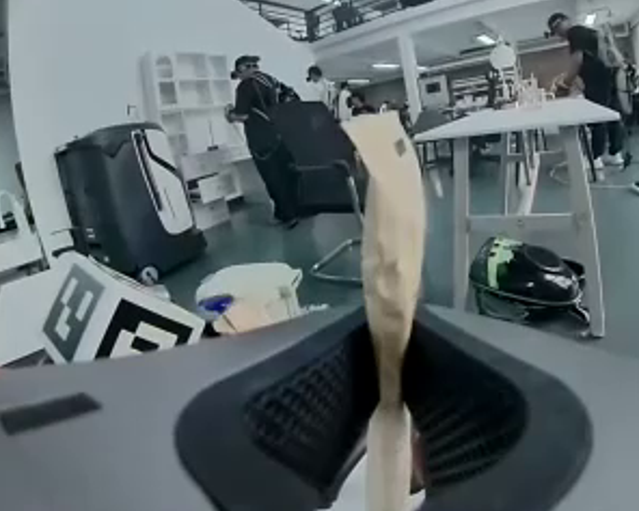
How far does the camera sit from the spot at 175,35?
a. 1.8 m
b. 9.1 m
c. 5.2 m
d. 3.0 m
Answer: d
Quick one: depth of the spot at 132,149?
a. 2.0 m
b. 1.2 m
Answer: a
Need the farther of the spot at 590,229 and the spot at 188,98 from the camera.
a. the spot at 188,98
b. the spot at 590,229
Answer: a
The spot at 199,42 further away than the spot at 633,208?
a. No
b. Yes
Answer: b
From this vantage point, how far off is the spot at 147,268?
a. 1.3 m
b. 0.8 m
c. 2.2 m
Answer: c
